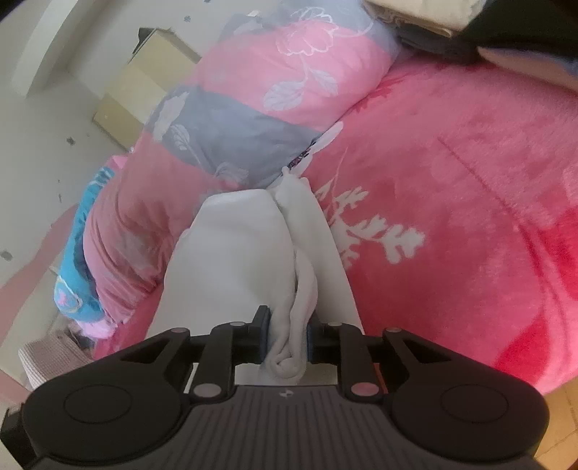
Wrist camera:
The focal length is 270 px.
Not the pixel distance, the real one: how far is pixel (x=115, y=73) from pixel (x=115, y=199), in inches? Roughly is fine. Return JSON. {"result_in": 109}
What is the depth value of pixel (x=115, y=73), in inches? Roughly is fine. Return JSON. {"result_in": 78}
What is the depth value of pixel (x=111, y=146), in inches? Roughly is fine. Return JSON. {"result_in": 82}
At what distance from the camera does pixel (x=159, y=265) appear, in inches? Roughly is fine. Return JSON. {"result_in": 23}
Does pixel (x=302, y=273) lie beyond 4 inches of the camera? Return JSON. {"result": true}
